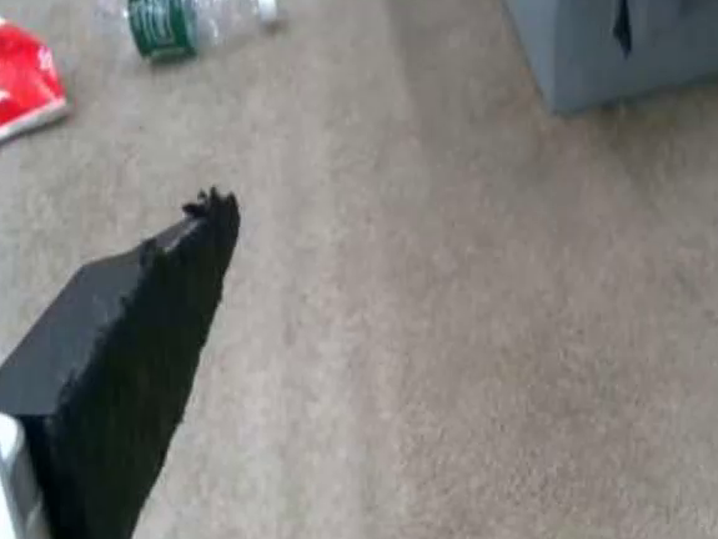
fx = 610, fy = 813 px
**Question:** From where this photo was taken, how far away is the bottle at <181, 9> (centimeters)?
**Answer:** The bottle at <181, 9> sits about 64.5 centimeters away.

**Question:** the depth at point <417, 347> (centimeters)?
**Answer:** 44.6 centimeters or so.

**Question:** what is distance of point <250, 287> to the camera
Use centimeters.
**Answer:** About 50.6 centimeters from the camera.

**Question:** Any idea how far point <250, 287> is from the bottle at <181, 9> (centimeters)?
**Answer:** Roughly 27.2 centimeters.

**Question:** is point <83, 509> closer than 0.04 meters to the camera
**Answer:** no

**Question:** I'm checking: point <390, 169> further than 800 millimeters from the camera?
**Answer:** no

